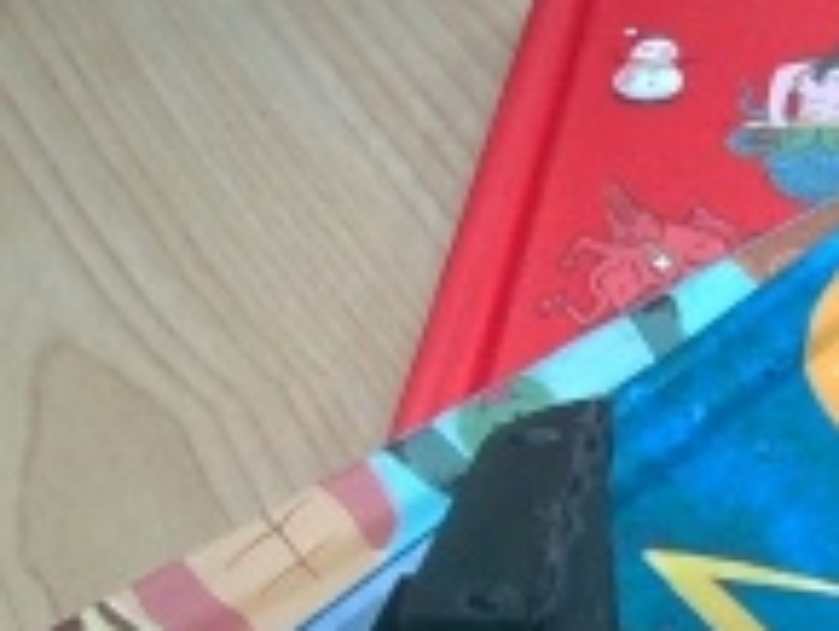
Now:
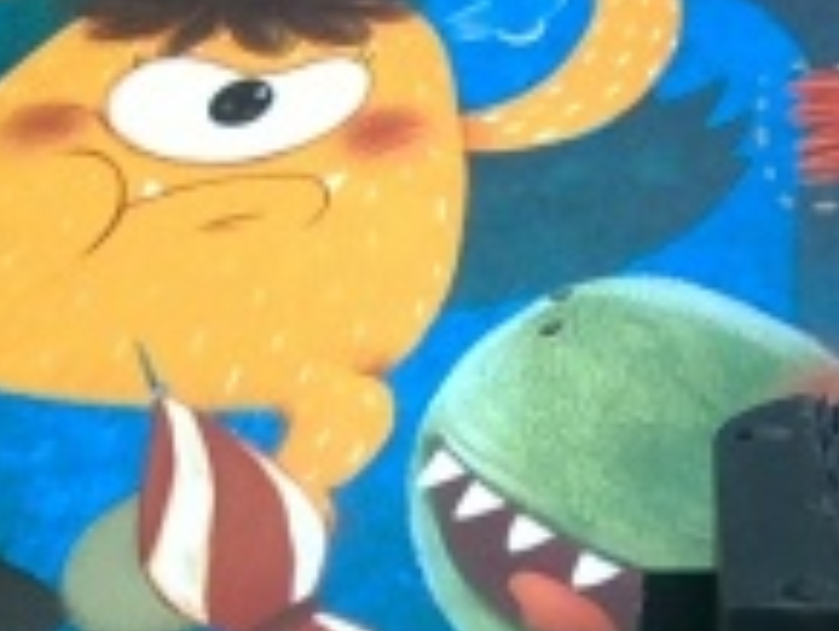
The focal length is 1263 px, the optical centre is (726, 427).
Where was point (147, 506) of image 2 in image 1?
out of view
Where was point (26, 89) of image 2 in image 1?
out of view
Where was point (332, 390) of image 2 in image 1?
out of view
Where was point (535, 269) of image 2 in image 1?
out of view
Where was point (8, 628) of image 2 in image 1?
out of view
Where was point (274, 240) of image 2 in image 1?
out of view
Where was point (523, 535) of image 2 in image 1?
out of view
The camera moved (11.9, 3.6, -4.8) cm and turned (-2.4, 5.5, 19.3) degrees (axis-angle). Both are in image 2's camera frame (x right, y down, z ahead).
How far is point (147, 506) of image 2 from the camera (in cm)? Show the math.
Same point in image 1: out of view, so can't triangulate
Depth: about 13.3 cm
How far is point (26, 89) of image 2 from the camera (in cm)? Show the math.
Same point in image 1: out of view, so can't triangulate
Depth: about 17.0 cm
